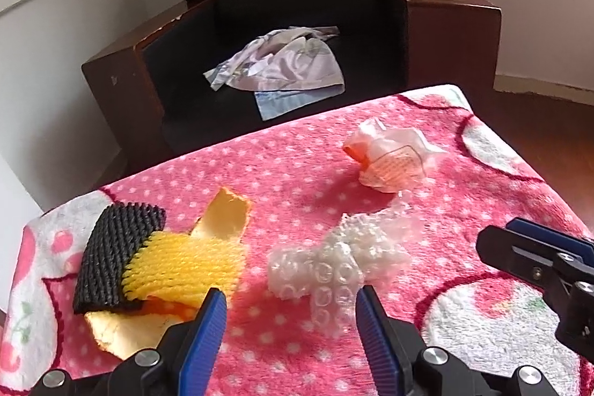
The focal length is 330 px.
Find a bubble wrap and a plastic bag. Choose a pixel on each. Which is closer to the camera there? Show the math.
Bubble wrap: at (363, 250), depth ≈ 18.3 cm
Plastic bag: at (395, 159), depth ≈ 22.8 cm
Depths: 18.3 < 22.8
Closer to the camera: bubble wrap
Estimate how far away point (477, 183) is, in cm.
24.2
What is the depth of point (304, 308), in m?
0.20
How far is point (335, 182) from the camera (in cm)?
27.3
